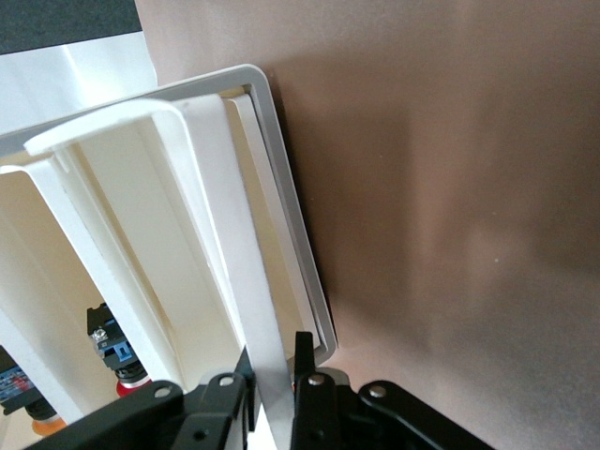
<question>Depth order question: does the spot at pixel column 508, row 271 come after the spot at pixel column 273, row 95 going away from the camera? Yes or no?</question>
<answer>No.</answer>
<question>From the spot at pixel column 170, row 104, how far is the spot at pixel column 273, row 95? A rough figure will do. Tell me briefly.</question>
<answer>Roughly 186 mm in a straight line.</answer>
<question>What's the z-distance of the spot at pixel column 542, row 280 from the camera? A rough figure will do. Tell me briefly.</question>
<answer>Approximately 138 mm.</answer>
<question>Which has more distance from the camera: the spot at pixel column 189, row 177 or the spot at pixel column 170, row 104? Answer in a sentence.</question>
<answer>The spot at pixel column 189, row 177 is further.</answer>
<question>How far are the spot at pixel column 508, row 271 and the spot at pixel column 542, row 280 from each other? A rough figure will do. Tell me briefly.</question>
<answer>About 14 mm, straight-line.</answer>
